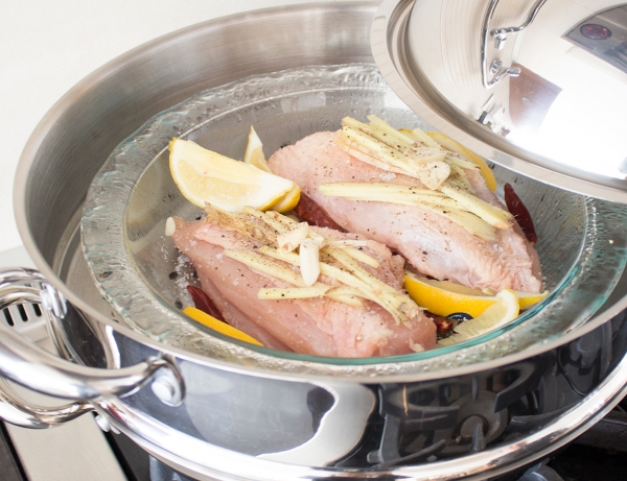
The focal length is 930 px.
Q: Tell me the width of the garlic clove slice near [309, 261] in the real world. Roughly is fine.
A: 1 centimeter.
Q: How long is the raw chicken breast near [411, 222]? Roughly is fine.
A: 16 centimeters.
Q: What's the camera's distance to the raw chicken breast near [411, 222]? Roughly is fine.
A: 50 centimeters.
Q: If you measured the lemon wedge near [458, 296] with a tape, what would you get along its longest side? Roughly is fine.
A: 7 centimeters.
